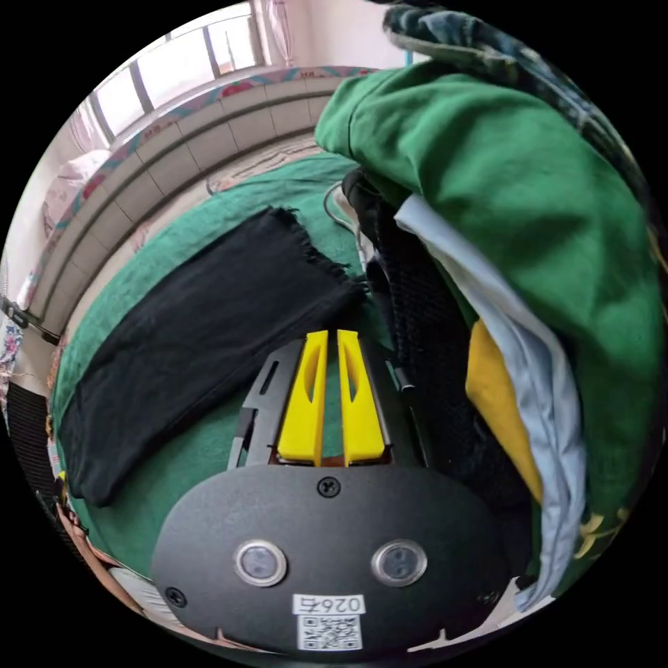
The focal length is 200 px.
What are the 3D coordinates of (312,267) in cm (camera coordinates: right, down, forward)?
(-3.8, -11.6, 29.8)

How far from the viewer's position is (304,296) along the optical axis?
0.928ft

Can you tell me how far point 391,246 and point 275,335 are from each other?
0.619ft

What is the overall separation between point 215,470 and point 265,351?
0.644 feet

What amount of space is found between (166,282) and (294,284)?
12.44 inches

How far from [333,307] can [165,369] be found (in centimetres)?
31.0

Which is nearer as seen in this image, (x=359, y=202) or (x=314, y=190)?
(x=359, y=202)

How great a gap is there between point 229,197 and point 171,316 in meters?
0.35

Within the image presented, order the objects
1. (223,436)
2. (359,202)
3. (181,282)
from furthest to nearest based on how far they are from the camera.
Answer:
(181,282)
(223,436)
(359,202)

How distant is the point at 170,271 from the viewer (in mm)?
347

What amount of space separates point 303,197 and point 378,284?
306 mm

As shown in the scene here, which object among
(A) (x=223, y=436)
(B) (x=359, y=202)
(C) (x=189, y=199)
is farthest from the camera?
(C) (x=189, y=199)

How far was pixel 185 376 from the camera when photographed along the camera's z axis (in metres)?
0.26

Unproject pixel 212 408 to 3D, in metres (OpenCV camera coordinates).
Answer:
(-0.184, 0.100, 0.250)

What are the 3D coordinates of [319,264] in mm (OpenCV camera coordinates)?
(-28, -121, 298)

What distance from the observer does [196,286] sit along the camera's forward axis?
12.22 inches

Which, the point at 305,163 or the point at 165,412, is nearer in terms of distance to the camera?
the point at 165,412

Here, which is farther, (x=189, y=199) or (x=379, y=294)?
(x=189, y=199)

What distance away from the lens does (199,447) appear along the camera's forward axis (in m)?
0.23

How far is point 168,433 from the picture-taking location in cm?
23.4

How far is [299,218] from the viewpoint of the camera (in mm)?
350

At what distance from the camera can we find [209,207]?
15.47 inches

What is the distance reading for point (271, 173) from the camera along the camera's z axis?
0.41m
